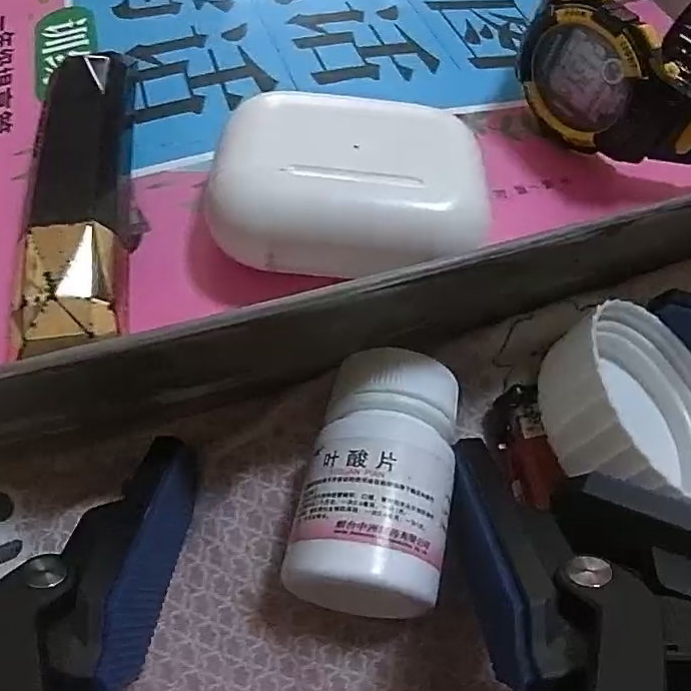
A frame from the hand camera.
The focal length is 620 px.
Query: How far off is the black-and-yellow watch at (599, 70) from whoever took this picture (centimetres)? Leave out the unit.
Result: 13.7
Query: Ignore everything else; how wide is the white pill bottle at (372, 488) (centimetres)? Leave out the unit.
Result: 2.6
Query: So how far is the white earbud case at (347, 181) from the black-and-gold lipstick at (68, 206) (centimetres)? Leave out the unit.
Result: 5.4
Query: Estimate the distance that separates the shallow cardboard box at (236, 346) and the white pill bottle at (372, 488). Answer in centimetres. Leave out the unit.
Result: 3.2
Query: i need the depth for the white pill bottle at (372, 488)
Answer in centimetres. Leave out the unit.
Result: 9.8
